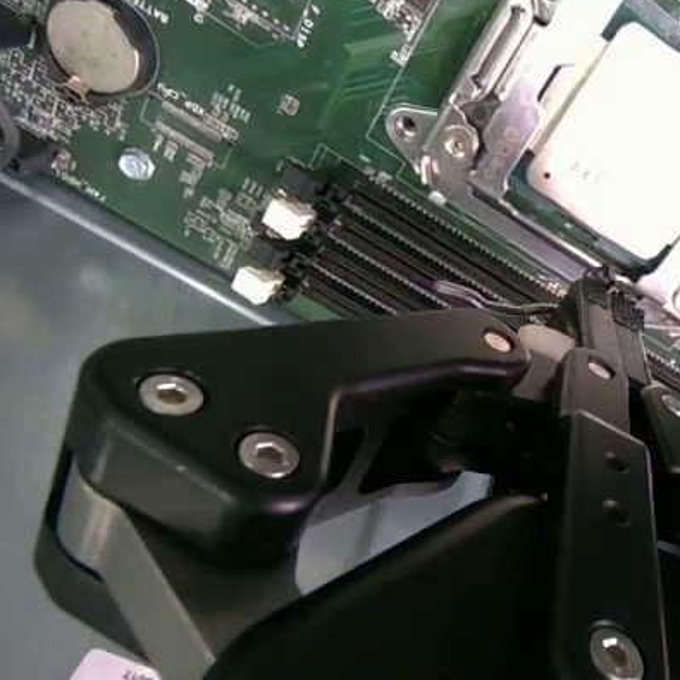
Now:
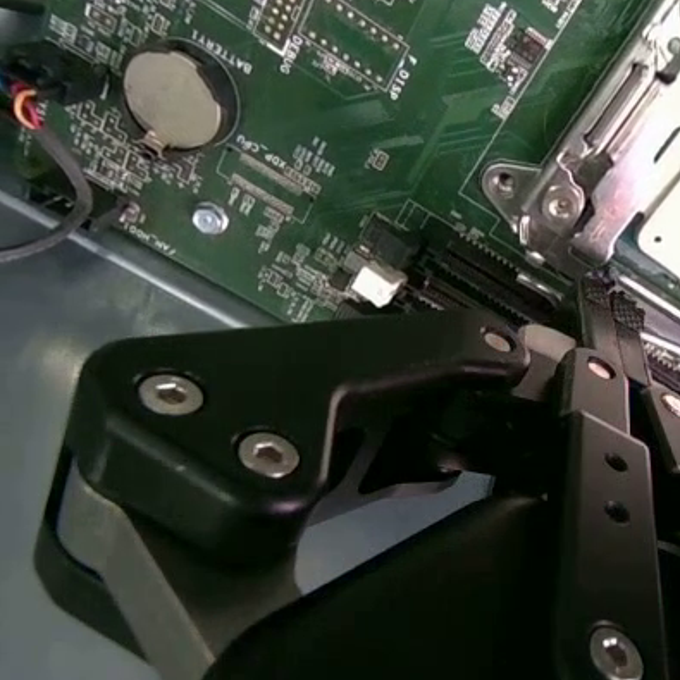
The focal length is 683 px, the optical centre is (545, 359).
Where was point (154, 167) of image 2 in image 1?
[81, 115]
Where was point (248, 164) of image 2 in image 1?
[170, 111]
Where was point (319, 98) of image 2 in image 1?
[232, 47]
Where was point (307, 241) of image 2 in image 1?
[228, 186]
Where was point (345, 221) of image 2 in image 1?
[262, 165]
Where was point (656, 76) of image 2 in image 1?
[534, 19]
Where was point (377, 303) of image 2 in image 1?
[288, 237]
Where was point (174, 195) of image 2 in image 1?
[102, 142]
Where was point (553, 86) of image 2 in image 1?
[445, 34]
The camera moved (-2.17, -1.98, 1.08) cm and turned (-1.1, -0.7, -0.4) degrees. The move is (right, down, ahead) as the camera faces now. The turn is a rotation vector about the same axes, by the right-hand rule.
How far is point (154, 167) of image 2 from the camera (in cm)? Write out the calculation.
Match in image 1: (81, 115)
Lens distortion: small
Corrected for the turn = (81, 115) rotated by (1.1, 0.7, 0.4) degrees = (92, 99)
Parallax in y = 99 - 167 = -68 px
Pixels from centre = 99 - 359 = -260 px
Depth = (focal length * move down - pixels from centre * move ahead) / parallax = (683 * (-1.98) - (-260) * 1.08) / (-68) = (-1352.34 - (-280.8)) / (-68) = -1071.54 / (-68) = 15.8 cm
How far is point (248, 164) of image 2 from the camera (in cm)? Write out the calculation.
Match in image 1: (170, 111)
Lens distortion: small
Corrected for the turn = (170, 111) rotated by (1.1, 0.7, 0.4) degrees = (180, 95)
Parallax in y = 95 - 164 = -69 px
Pixels from centre = 95 - 359 = -264 px
Depth = (focal length * move down - pixels from centre * move ahead) / parallax = (683 * (-1.98) - (-264) * 1.08) / (-69) = (-1352.34 - (-285.12)) / (-69) = -1067.22 / (-69) = 15.5 cm
